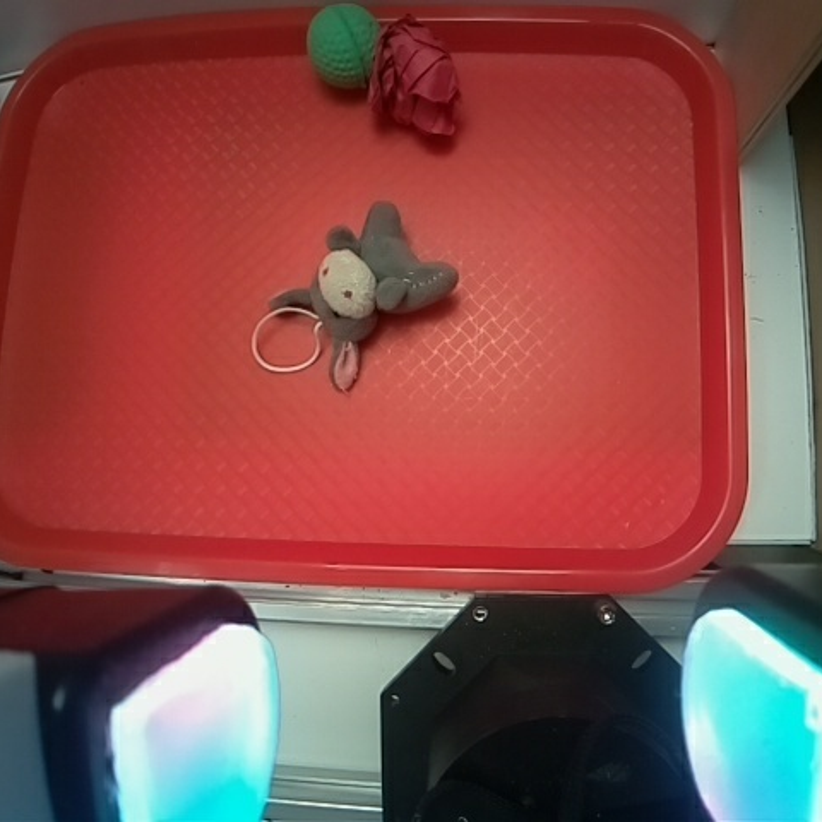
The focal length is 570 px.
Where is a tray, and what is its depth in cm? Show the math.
Location: (629, 343)
Opposite edges: (348, 584), (352, 99)
Span in pixels = √((352 - 348)² + (584 - 99)²) = 485 px
Physical span ≈ 25.7 cm
Depth = focal length · physical span / span in pixels = 570 · 25.7 / 485 = 30.2 cm
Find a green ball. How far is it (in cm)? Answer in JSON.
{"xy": [343, 43], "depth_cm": 28.2}
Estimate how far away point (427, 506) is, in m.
0.282
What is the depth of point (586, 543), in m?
0.280
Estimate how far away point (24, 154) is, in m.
0.302
